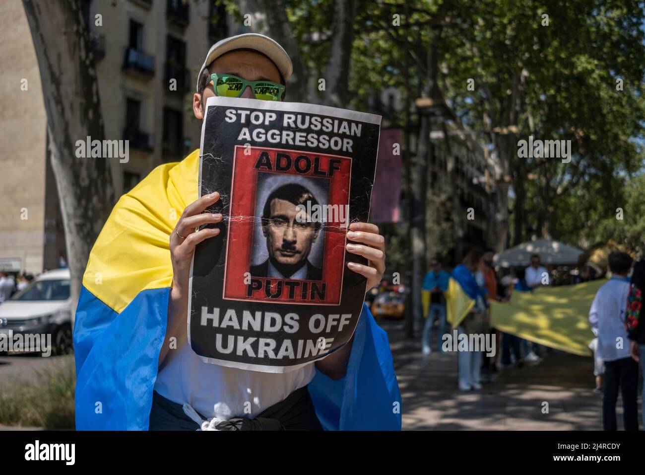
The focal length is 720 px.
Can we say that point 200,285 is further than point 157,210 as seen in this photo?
No

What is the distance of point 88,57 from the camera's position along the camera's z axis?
5.60 meters

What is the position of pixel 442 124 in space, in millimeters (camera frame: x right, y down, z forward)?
(4138, -3882, 24688)

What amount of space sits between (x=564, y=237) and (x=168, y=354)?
5234 centimetres

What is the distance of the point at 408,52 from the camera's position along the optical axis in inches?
824

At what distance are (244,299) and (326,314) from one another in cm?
19

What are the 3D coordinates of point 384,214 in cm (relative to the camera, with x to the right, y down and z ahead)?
(139, -50, 1603)

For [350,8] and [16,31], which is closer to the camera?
[350,8]

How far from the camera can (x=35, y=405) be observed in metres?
7.19

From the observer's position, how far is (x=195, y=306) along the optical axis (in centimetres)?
163

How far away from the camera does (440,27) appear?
17.3 m

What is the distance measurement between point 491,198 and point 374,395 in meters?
24.8

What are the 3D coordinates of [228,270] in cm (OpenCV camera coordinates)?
(-21, 7, 160)

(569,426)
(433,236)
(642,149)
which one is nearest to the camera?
(569,426)

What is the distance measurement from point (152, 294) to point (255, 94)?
24.1 inches

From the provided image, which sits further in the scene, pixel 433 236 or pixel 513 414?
pixel 433 236

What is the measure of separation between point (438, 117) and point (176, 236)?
56.5 feet

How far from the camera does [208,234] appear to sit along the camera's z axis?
1.60 meters

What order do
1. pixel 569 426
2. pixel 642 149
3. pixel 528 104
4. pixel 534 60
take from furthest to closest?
pixel 642 149
pixel 528 104
pixel 534 60
pixel 569 426

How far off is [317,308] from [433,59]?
18.3 metres

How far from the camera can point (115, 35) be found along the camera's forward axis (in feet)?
97.0

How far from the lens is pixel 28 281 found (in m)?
21.3

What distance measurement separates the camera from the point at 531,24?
13.5m
